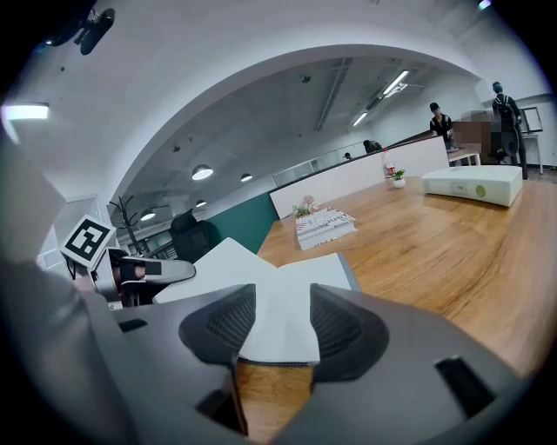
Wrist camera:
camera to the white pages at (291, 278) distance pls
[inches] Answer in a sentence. Along the camera's viewing axis, the white pages at (291, 278) is 10 inches out.
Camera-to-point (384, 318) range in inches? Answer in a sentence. Point (384, 318) sits 2 inches from the camera.
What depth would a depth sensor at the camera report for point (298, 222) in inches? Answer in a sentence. In this image, the depth of point (298, 222) is roughly 21 inches.
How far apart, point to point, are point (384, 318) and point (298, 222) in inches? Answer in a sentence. As the crow flies, point (384, 318) to point (298, 222) is 19 inches.
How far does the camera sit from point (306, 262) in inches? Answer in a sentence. The range from the camera to point (306, 262) is 11 inches.
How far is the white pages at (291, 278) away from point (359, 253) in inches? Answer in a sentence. Between the white pages at (291, 278) and point (359, 253), the distance is 6 inches.
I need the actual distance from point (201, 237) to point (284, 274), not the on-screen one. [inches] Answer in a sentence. From point (201, 237) to point (284, 274) it is 41 inches.
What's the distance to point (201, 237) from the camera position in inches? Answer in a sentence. Point (201, 237) has a depth from the camera of 40 inches.
